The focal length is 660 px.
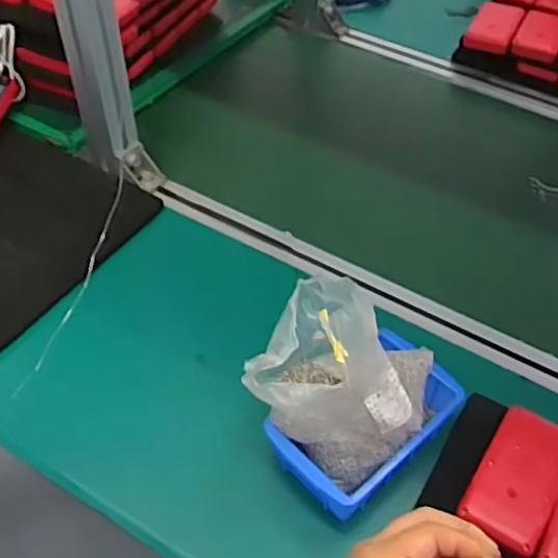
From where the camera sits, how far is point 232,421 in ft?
1.996

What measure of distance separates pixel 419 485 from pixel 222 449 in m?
0.180

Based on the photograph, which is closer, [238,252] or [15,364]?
[15,364]

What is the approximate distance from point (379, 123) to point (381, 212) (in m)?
0.140

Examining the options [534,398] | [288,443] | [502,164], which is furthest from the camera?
[502,164]

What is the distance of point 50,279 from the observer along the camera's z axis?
0.672m

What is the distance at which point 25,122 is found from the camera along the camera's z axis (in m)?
0.827

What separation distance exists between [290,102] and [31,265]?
0.568 m

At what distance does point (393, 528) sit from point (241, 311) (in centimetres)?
33.5

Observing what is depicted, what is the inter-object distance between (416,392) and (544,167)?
0.582 metres

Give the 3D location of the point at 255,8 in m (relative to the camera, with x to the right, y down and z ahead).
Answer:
(-0.038, -0.432, 1.080)

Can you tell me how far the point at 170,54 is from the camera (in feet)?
3.144

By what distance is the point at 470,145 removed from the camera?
1013mm

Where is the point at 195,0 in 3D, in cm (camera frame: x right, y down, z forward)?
(-11.9, -39.9, 97.1)

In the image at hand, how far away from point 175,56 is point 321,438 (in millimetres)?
657

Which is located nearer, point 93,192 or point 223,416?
point 223,416

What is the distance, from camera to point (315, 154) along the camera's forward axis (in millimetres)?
1109

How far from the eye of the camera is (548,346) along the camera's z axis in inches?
32.29

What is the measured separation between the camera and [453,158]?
1026 millimetres

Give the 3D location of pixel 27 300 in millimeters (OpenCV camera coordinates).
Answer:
(-246, 22, 652)

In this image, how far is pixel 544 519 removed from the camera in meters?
0.484

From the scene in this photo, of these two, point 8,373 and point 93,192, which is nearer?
point 8,373

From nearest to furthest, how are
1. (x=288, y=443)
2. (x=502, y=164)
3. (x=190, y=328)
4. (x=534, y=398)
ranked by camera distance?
(x=288, y=443), (x=534, y=398), (x=190, y=328), (x=502, y=164)
